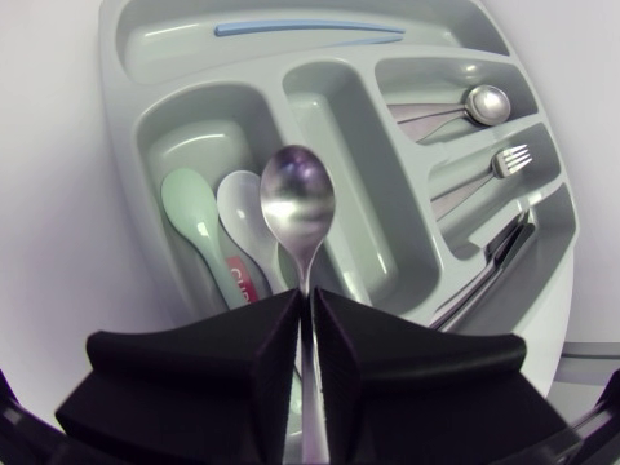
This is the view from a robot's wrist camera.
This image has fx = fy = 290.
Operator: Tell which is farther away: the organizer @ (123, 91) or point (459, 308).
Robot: Point (459, 308).
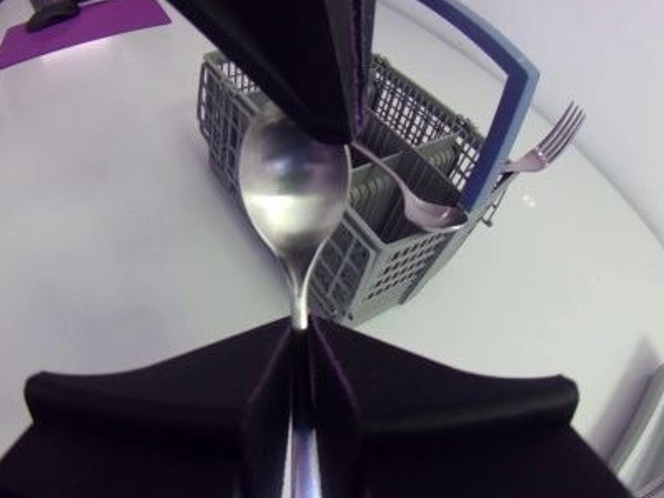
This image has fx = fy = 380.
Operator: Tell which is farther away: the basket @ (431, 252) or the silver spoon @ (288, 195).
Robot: The basket.
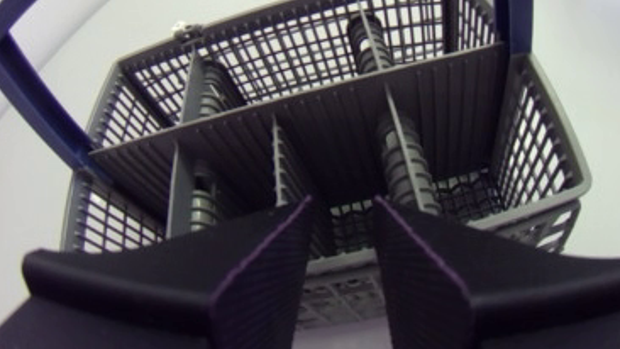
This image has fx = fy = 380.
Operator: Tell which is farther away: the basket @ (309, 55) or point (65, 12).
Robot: Point (65, 12).
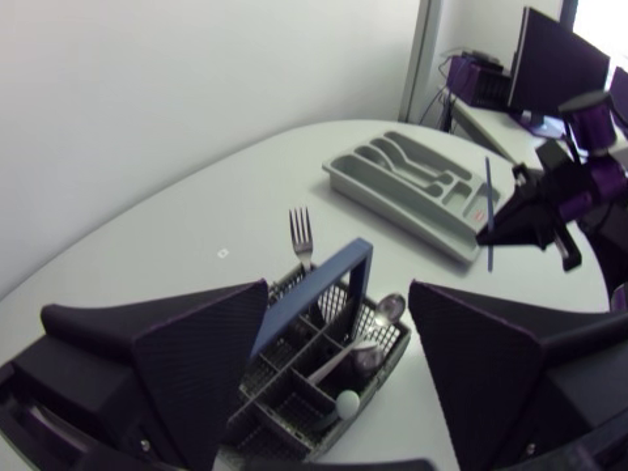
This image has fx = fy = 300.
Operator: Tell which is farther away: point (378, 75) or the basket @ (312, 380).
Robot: Point (378, 75).
